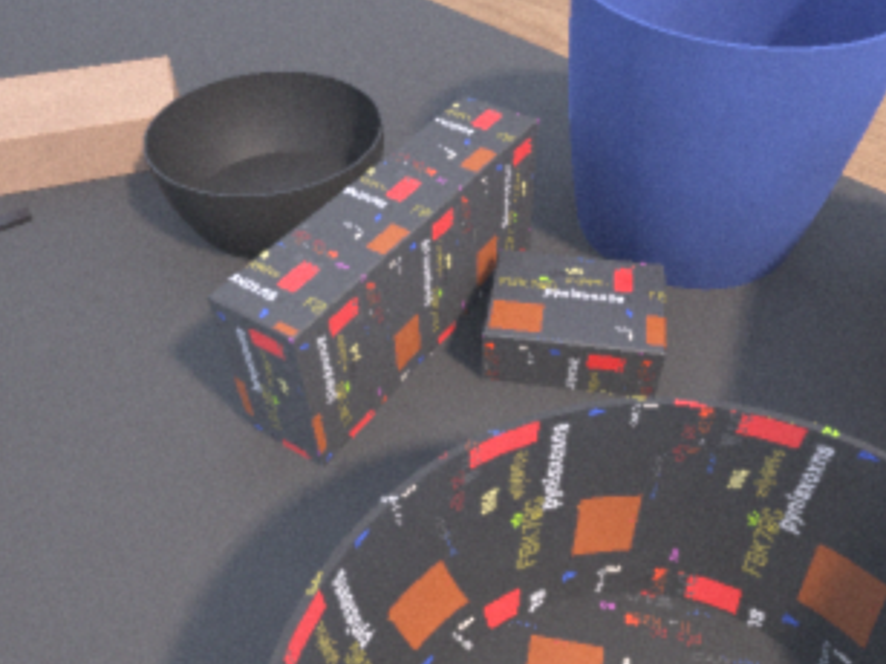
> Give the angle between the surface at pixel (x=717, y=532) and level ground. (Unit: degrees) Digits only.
76
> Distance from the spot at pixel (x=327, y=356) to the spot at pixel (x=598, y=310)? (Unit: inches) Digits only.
4.5
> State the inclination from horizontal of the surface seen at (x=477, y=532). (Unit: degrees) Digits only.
81
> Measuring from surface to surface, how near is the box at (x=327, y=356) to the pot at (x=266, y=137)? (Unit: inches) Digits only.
1.3
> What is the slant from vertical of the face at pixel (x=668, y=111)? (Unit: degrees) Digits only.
3
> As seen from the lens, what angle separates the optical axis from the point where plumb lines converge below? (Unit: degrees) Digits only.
45
